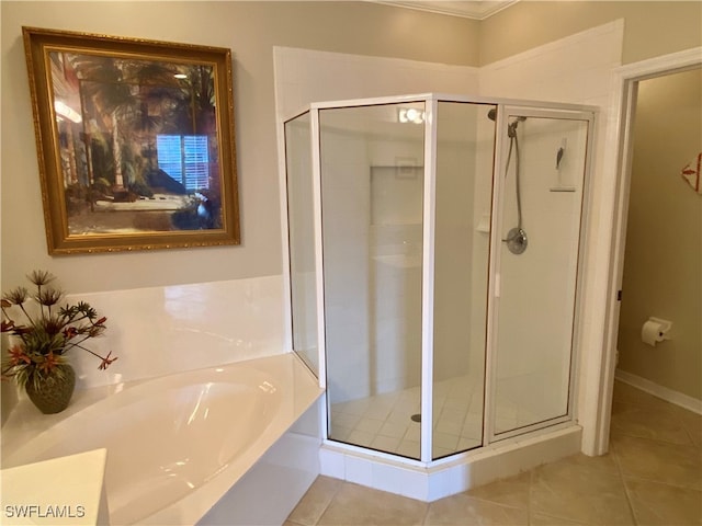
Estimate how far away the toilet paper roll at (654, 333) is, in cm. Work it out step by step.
Edges: (641, 329), (671, 329)
Actual span ≈ 20.4 cm
Span in pixels = 671 - 641 = 30 px
Focal length ≈ 440 px
Distance = focal length · actual span / span in pixels = 440 · 20.4 / 30 = 299.2 cm
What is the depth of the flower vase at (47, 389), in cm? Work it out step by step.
Edges: (27, 395), (75, 374)
Actual span ≈ 23.9 cm
Span in pixels = √((75 - 27)² + (395 - 374)²) = 52 px
Distance = focal length · actual span / span in pixels = 440 · 23.9 / 52 = 202.2 cm
